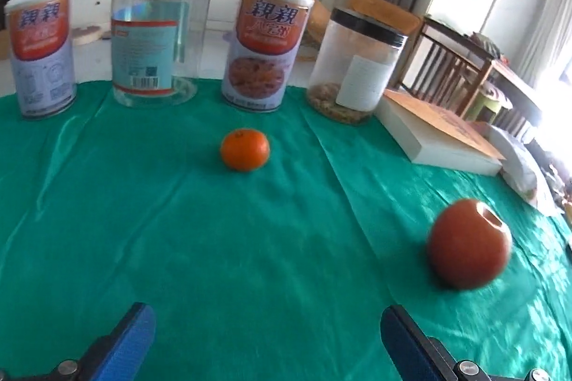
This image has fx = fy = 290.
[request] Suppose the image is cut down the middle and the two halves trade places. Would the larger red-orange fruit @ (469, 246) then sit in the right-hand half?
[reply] no
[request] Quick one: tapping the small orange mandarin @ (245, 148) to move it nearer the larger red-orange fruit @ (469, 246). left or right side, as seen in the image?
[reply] left
